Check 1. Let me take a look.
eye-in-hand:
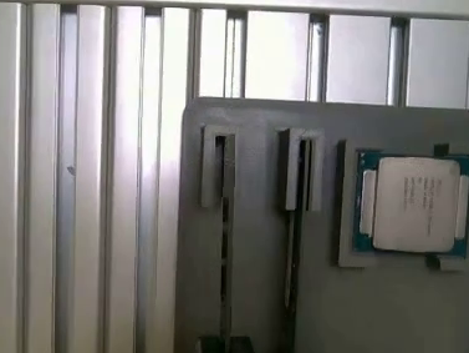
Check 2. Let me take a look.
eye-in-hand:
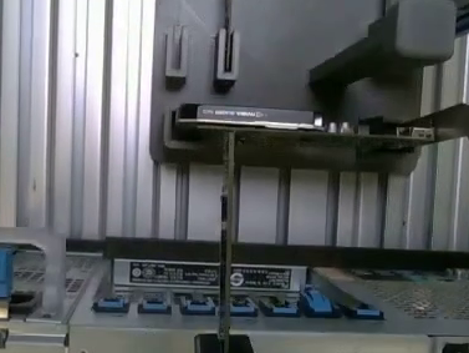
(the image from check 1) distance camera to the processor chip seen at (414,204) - 22.6 centimetres.
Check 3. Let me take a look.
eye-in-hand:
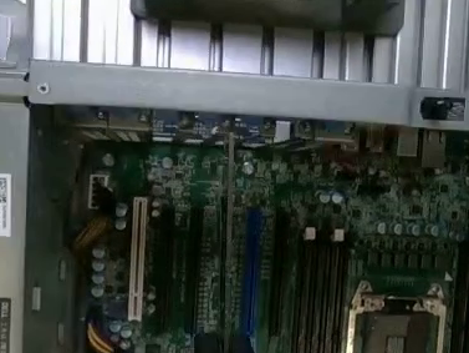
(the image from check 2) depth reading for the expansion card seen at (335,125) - 31.6 centimetres.
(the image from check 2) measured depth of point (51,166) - 35.3 centimetres.
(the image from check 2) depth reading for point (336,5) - 38.2 centimetres.
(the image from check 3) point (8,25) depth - 34.6 centimetres.
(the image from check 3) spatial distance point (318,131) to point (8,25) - 24.3 centimetres.
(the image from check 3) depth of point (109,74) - 19.4 centimetres.
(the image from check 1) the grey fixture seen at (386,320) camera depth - 23.8 centimetres.
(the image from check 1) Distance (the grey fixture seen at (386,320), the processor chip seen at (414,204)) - 5.9 centimetres.
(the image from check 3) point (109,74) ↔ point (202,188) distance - 16.8 centimetres.
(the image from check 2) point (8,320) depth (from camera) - 19.3 centimetres.
